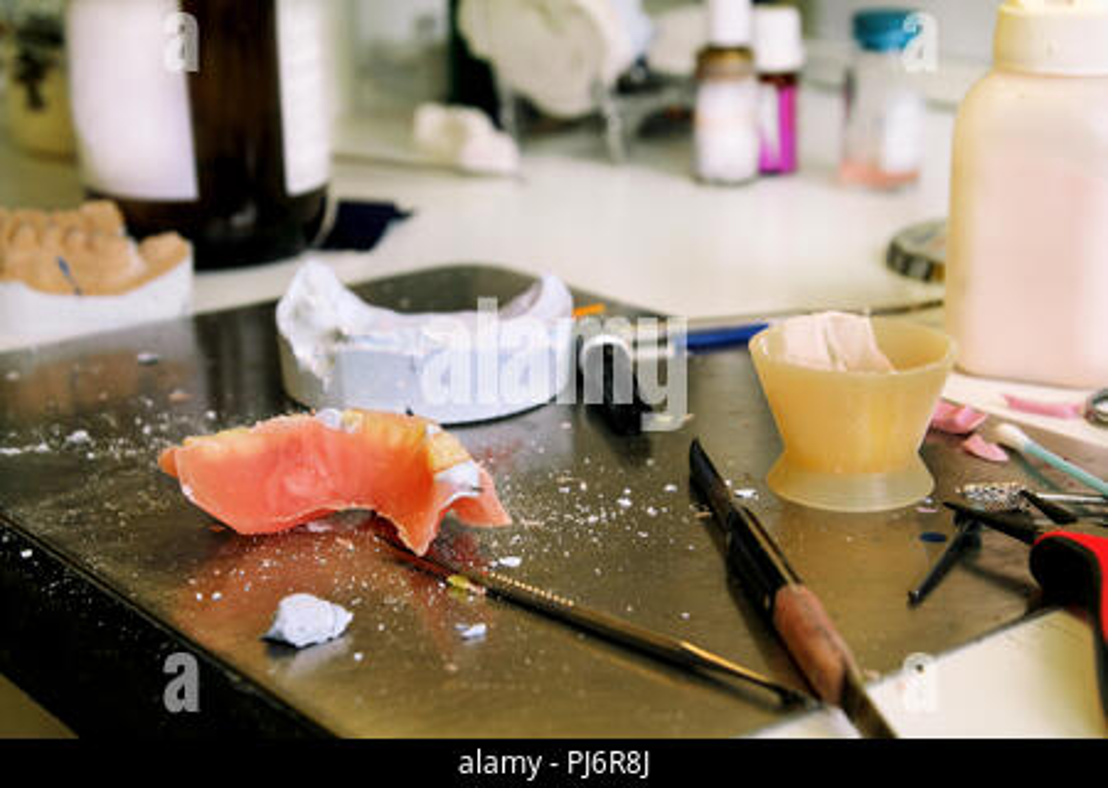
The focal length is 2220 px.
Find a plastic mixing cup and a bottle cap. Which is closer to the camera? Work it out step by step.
Plastic mixing cup: at (855, 419), depth ~ 58.0 cm
Bottle cap: at (885, 28), depth ~ 94.3 cm
Compare the depths: 58.0 < 94.3
Closer: plastic mixing cup
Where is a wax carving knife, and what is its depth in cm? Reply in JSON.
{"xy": [594, 624], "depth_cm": 53.1}
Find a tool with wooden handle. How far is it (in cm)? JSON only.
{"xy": [789, 604], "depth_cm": 52.2}
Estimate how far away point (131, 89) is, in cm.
80.9
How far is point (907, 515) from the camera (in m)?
0.586
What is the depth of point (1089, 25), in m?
0.647
